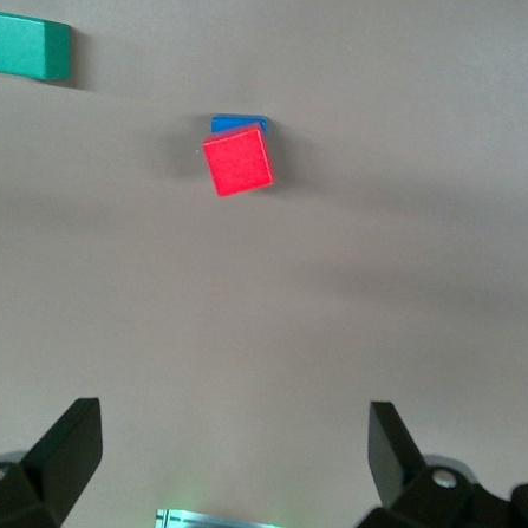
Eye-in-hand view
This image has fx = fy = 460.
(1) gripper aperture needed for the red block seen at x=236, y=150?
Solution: 0.051 m
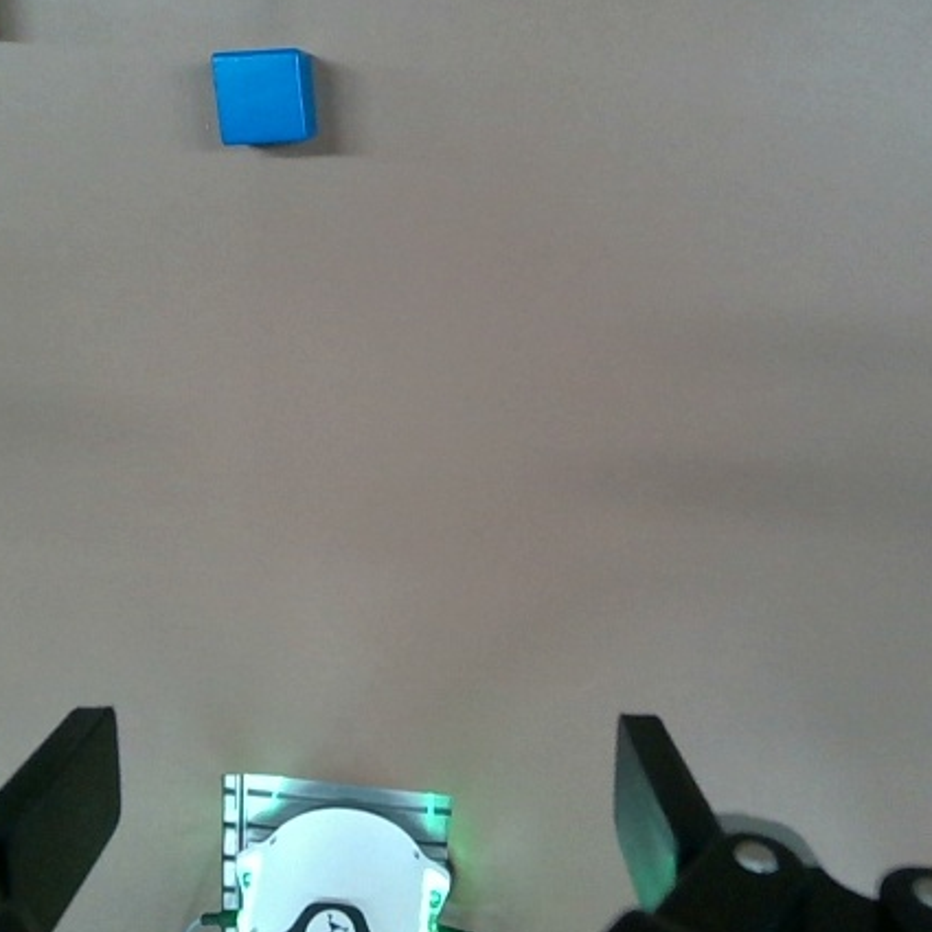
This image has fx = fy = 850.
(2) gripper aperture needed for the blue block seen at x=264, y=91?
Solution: 0.054 m
